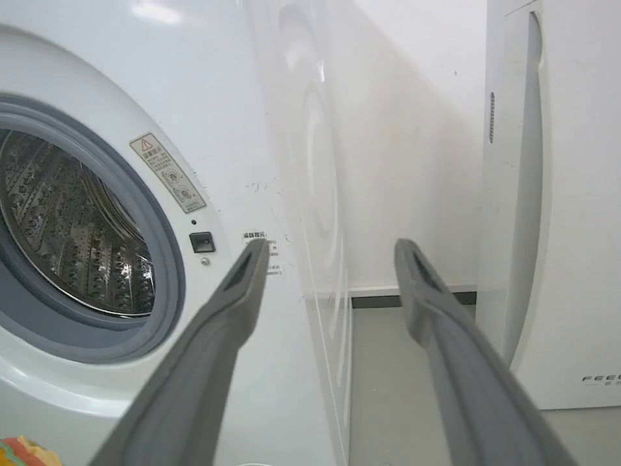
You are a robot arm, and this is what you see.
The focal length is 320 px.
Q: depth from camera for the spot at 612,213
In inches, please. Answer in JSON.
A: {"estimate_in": 15.2}
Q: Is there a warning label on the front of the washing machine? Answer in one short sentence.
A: Yes, there is a label with a warning triangle on it.
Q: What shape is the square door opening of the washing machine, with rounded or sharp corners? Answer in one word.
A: Round
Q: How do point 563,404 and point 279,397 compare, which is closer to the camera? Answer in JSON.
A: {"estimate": "point 279,397"}
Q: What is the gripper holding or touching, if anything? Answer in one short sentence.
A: The gripper isn't holding anything.
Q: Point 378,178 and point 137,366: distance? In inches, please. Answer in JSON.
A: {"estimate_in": 24.0}
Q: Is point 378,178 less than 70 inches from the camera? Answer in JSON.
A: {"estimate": true}
